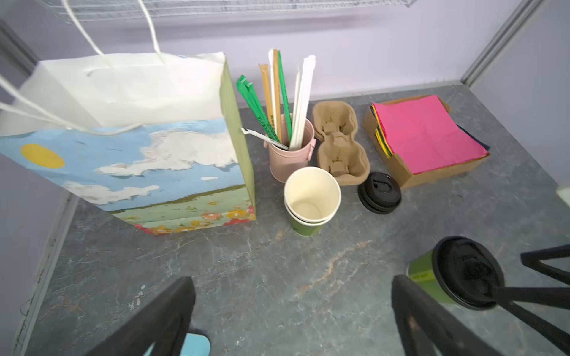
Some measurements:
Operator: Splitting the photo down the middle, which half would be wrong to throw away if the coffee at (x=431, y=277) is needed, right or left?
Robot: Right.
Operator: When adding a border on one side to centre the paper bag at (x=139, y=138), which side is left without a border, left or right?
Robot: Right.
